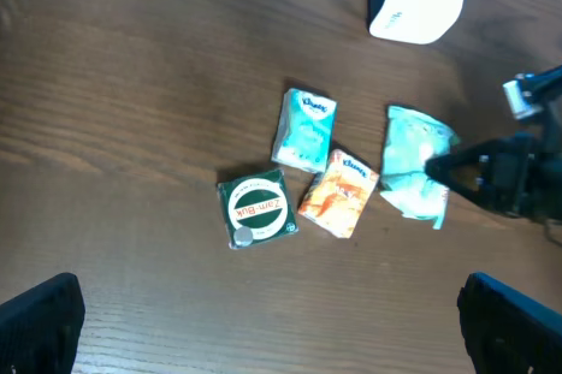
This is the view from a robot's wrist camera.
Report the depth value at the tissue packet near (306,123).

~14.9 inches

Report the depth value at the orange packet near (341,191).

~14.8 inches

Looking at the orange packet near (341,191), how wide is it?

~2.1 inches

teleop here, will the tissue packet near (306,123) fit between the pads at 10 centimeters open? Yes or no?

Yes

